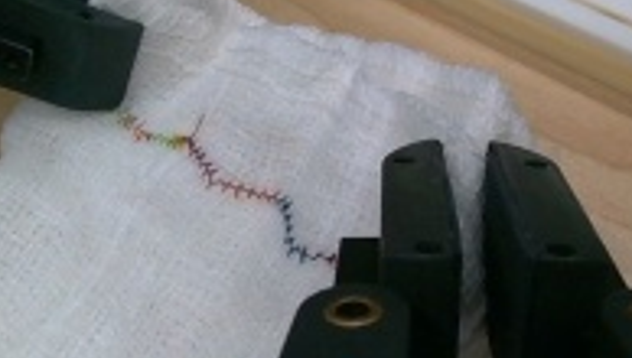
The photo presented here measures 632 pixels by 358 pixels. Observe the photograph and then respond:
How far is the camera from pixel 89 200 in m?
0.17

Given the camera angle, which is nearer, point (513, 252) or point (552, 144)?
point (513, 252)

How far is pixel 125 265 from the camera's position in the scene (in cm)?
15.1

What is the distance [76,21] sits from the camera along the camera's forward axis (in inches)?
6.06

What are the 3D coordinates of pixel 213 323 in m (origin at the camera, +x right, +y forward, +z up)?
(-0.018, 0.132, -0.026)

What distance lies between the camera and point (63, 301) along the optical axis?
152mm

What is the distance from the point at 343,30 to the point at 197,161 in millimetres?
74

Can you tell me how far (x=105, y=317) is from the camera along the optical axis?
145 millimetres

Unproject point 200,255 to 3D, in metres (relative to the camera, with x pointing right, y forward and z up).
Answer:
(-0.022, 0.142, -0.015)

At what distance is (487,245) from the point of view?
0.10 meters

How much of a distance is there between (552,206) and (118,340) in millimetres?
90

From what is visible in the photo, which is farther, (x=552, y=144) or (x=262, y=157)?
(x=552, y=144)

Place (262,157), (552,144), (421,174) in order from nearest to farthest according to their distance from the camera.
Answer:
(421,174)
(262,157)
(552,144)

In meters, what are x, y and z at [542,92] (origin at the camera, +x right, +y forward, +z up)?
(0.059, 0.177, 0.022)

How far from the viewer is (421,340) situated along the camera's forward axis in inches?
3.02

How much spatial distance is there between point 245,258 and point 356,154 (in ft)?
0.10

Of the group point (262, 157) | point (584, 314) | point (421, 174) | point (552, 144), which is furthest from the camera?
point (552, 144)

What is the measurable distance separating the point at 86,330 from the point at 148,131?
46mm

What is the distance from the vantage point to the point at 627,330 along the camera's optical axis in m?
0.07

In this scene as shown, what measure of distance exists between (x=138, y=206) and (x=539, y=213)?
0.10m

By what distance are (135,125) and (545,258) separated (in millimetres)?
117

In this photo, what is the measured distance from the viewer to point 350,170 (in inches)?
4.98

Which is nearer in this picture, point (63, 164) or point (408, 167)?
point (408, 167)
